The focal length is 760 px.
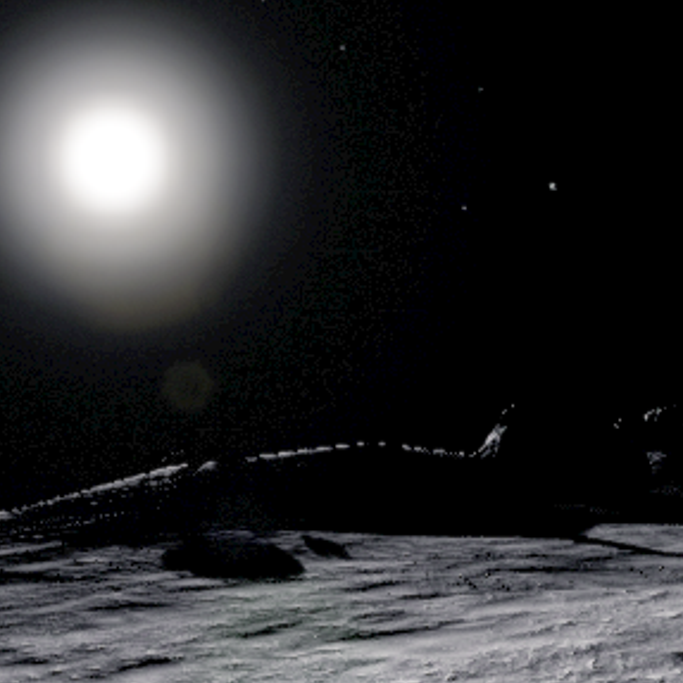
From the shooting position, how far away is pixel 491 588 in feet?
31.1

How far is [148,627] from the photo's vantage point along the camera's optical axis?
836 centimetres

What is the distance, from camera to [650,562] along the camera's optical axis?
10972 mm

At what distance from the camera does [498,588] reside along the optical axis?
9.48 metres

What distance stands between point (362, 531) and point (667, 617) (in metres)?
9.05

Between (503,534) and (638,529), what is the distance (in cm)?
275

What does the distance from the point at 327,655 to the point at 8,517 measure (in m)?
17.3

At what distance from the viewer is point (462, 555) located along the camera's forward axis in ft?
39.9

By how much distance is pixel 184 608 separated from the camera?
9292 mm

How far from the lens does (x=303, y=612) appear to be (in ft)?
28.4

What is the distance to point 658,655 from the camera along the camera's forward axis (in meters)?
5.48

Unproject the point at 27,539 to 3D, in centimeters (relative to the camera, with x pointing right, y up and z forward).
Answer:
(-758, -483, 1691)

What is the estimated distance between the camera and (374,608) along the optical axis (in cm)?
869

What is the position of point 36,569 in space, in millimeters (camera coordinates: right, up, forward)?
(-5626, -4274, 12910)

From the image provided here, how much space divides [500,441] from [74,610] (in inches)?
694

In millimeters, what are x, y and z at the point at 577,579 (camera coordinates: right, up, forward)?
(2908, -3113, 9963)
